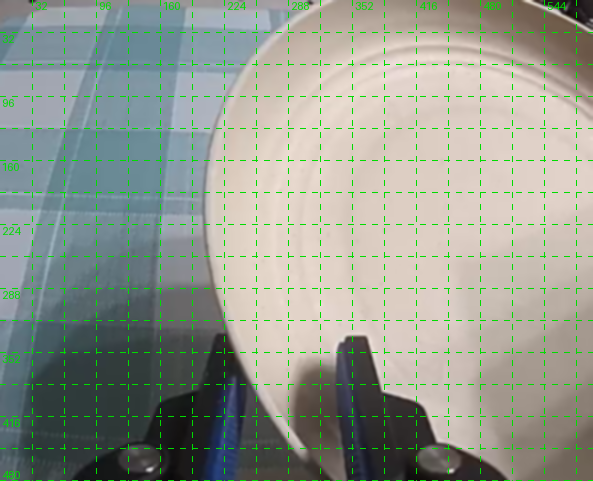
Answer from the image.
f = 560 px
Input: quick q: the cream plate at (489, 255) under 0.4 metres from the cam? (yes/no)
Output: yes
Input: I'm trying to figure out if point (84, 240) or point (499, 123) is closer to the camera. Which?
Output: Point (499, 123), it seems.
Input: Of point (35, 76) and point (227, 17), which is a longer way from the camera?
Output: Point (227, 17) lies farther out.
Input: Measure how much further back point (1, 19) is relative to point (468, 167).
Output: Roughly 1.33 metres farther from the camera.
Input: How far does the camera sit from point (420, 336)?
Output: It's 0.17 metres away.
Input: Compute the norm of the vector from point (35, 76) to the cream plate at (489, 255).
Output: Estimated: 0.44 metres.
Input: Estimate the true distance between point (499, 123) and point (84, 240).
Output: About 0.27 metres.
